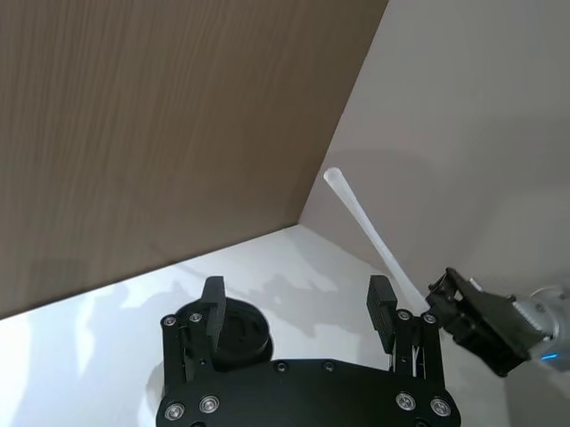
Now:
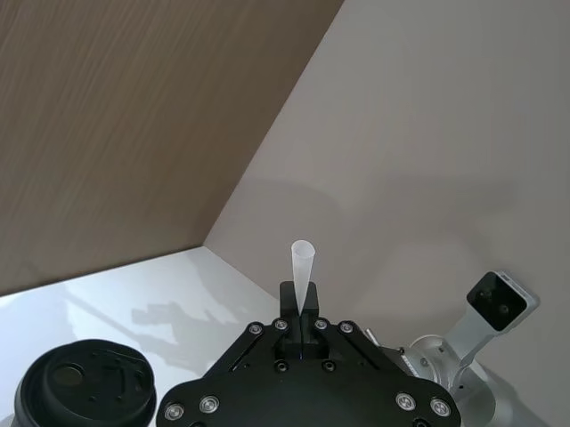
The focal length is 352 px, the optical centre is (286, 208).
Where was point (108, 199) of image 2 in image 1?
[210, 186]
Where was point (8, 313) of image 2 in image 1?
[150, 286]
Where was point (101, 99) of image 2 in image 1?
[192, 96]
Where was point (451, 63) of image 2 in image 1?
out of view
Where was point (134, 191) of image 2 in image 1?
[231, 176]
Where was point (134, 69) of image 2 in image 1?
[214, 64]
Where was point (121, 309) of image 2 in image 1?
[234, 281]
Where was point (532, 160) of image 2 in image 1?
out of view
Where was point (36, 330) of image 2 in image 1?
[172, 299]
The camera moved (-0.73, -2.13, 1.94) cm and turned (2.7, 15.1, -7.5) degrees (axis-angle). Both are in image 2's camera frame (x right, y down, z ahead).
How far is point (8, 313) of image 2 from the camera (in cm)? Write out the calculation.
In image 1: (150, 286)
Lens distortion: small
Without the rotation = (150, 286) rotated by (-2.7, -15.1, 7.5) degrees = (13, 289)
Parallax in y = 289 - 313 = -24 px
Pixels from centre = 289 - 208 = 81 px
Depth = (focal length * move down - pixels from centre * move ahead) / parallax = (352 * (-2.13) - 81 * 1.94) / (-24) = (-749.76 - 157.14) / (-24) = -906.9 / (-24) = 37.8 cm
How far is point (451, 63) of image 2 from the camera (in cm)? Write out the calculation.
In image 1: out of view, so can't triangulate
Depth ≈ 64.8 cm
